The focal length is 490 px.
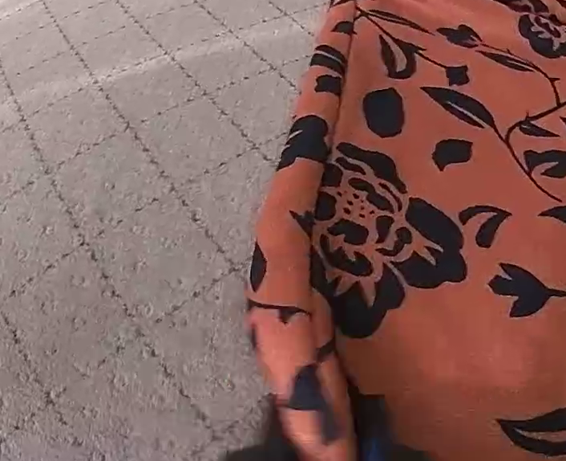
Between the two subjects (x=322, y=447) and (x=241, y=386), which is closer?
(x=322, y=447)

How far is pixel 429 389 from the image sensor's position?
126 millimetres

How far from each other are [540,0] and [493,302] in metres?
0.232

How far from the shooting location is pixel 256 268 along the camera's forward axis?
5.34 inches

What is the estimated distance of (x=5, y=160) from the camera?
163mm

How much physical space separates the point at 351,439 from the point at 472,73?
6.89 inches

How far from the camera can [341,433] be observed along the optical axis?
0.103 metres

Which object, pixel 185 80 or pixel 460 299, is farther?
pixel 185 80

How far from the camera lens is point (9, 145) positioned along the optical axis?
168mm

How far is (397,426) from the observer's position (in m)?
0.120

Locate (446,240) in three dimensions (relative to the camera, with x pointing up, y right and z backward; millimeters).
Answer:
(-3, 53, -154)

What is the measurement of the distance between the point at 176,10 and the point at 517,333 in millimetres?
213

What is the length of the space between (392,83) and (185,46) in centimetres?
9.3

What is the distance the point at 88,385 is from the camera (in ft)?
0.405

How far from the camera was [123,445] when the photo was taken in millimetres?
116

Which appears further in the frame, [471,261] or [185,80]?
[185,80]

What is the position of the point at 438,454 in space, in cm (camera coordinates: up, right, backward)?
(-5.9, 4.1, -11.6)

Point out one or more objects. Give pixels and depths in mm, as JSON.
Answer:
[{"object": "bed", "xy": [1, 214], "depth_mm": 150}, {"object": "orange garment", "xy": [562, 230], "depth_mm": 162}]
